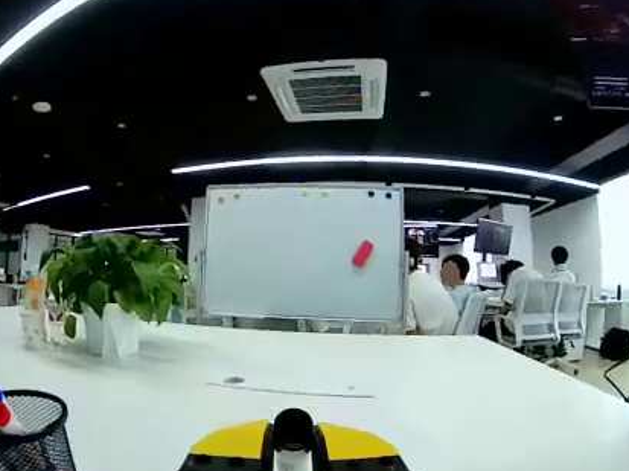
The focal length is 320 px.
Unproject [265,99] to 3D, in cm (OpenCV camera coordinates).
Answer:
(-43.8, -132.9, 290.7)

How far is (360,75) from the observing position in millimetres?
2292

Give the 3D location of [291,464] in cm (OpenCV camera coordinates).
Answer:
(-0.7, 9.3, 10.8)

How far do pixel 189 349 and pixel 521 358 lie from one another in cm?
89.2

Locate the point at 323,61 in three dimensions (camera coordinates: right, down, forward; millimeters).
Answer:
(98, -1315, 2175)

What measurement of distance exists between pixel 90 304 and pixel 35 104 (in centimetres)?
323.2

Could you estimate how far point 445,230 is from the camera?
5316 mm

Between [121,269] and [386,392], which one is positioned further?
[121,269]

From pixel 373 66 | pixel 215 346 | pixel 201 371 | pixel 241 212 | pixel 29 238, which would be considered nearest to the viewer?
pixel 201 371

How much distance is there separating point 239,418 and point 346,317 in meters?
1.013

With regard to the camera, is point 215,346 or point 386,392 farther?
point 215,346

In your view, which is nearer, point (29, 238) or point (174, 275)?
point (174, 275)

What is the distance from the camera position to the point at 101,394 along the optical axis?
15.13 inches

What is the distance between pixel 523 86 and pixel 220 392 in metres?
3.319

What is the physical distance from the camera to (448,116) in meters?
3.082

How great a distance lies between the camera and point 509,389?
0.464 m

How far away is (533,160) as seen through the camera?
373.6 cm

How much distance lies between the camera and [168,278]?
0.660 metres

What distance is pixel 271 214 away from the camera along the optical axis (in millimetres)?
1425

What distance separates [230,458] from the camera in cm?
7.0

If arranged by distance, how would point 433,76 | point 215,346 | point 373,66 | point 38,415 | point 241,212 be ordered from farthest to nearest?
point 433,76 > point 373,66 > point 241,212 > point 215,346 > point 38,415

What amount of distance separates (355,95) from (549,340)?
108.61 inches

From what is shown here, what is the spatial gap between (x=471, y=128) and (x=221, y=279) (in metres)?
3.252
